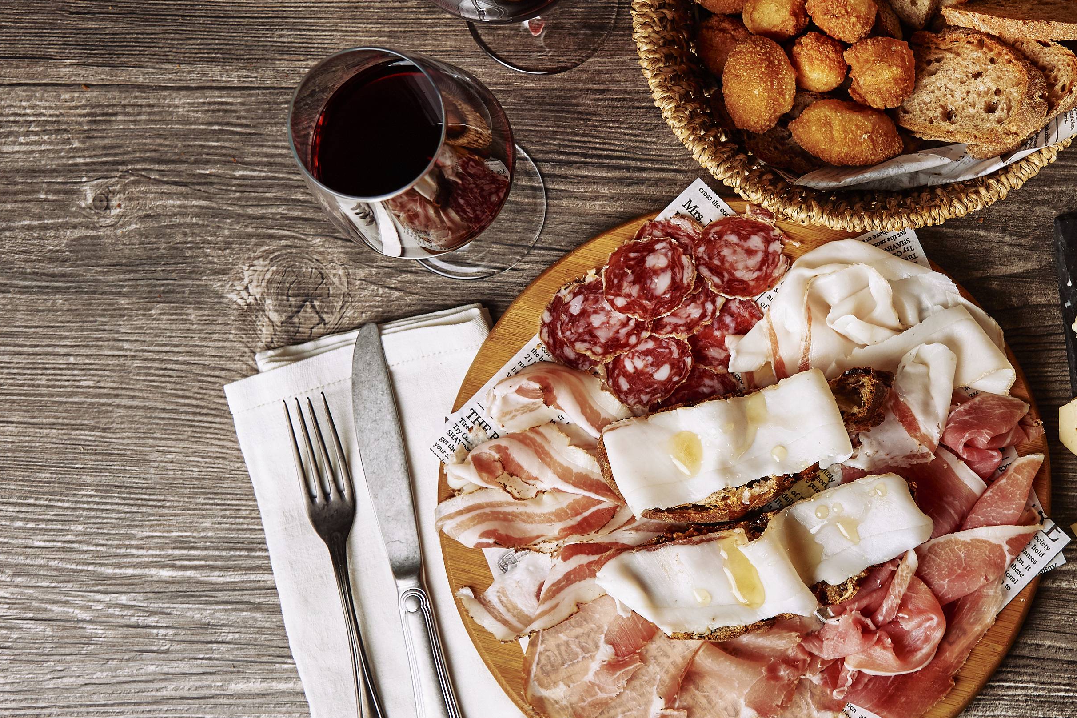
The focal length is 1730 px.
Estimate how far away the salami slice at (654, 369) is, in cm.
83.9
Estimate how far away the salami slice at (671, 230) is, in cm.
84.0
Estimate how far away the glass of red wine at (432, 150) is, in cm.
74.0
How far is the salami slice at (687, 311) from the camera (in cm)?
83.9
